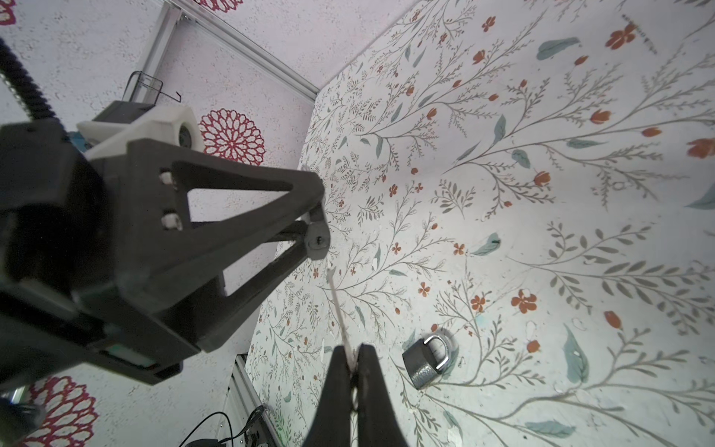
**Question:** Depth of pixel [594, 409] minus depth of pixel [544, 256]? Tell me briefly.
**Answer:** -0.040 metres.

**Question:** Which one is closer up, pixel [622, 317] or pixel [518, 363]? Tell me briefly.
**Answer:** Pixel [622, 317], it seems.

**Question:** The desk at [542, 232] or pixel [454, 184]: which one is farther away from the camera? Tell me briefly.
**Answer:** That's pixel [454, 184].

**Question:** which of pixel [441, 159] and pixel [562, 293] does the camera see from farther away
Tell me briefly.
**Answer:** Pixel [441, 159] sits farther back.

